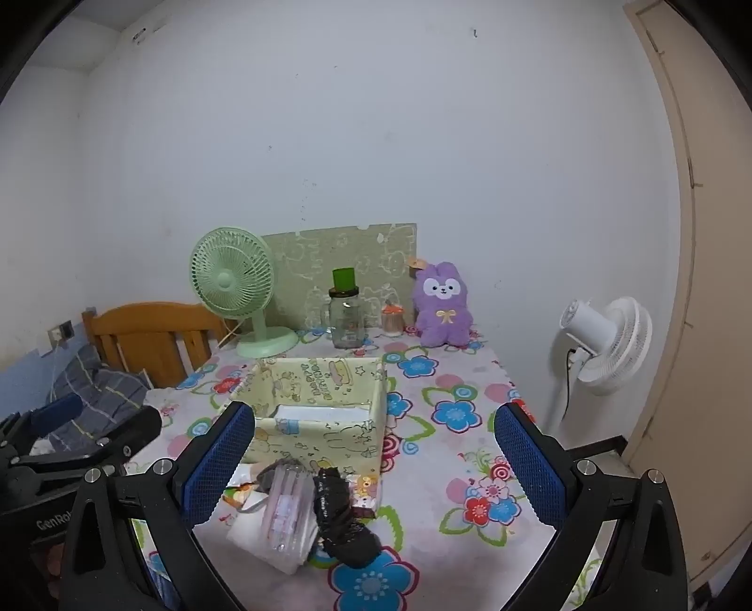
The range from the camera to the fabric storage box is 29.9 centimetres.
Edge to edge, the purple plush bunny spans 12.2 centimetres.
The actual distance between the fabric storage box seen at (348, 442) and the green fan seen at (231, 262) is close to 46.3 centimetres.
